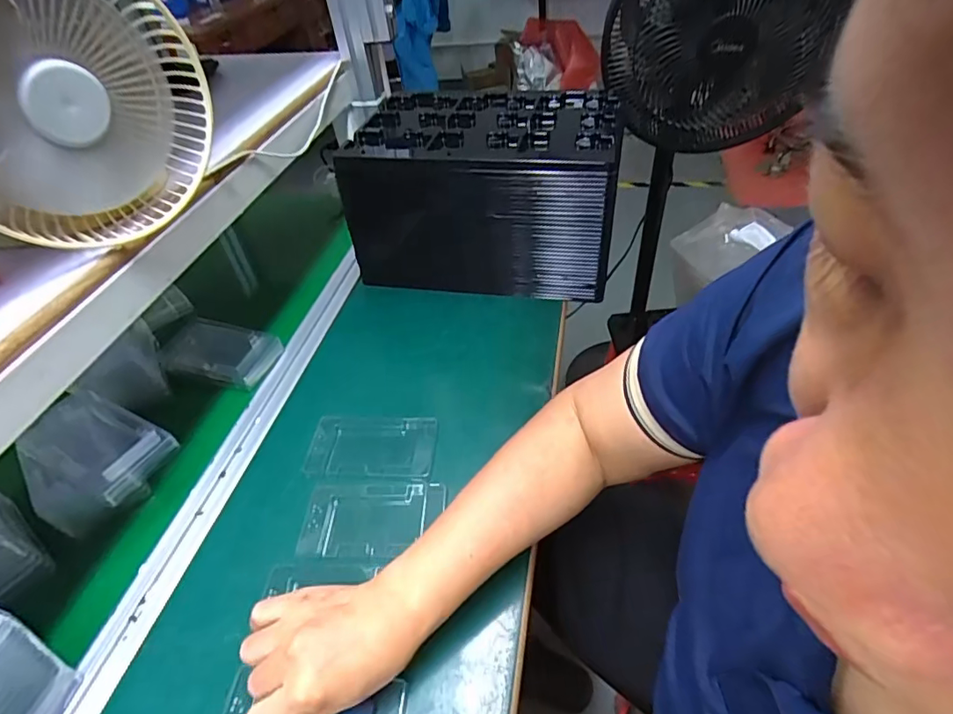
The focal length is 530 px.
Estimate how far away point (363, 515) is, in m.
0.478
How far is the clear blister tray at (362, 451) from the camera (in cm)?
54.0
